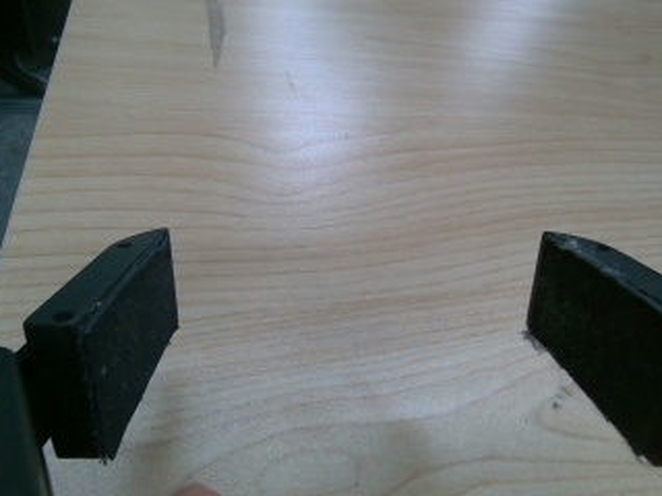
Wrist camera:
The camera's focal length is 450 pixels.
Find the distance between the point at (381, 397) and the camera. Give it in inches. Return JSON.
=> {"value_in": 4.8}
Which has the larger depth value, the point at (176, 354) or the point at (36, 321)? Return JSON.
=> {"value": "point at (176, 354)"}
Estimate depth: the point at (187, 474). Give it in inches. Return JSON.
=> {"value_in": 3.9}
Find the distance between the point at (600, 455) and the camera. Give it in inches. Return JSON.
=> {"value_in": 4.9}
Which is nearest the camera out of the point at (512, 89) and the point at (404, 399)? Return JSON.
=> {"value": "point at (404, 399)"}
Estimate the real-world distance between the point at (36, 321) and the point at (404, 399). Give it in inches. Return JSON.
=> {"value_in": 3.6}
Between the point at (381, 397) and the point at (600, 455), how far is it? Give it in inches. Return JSON.
=> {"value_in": 2.4}
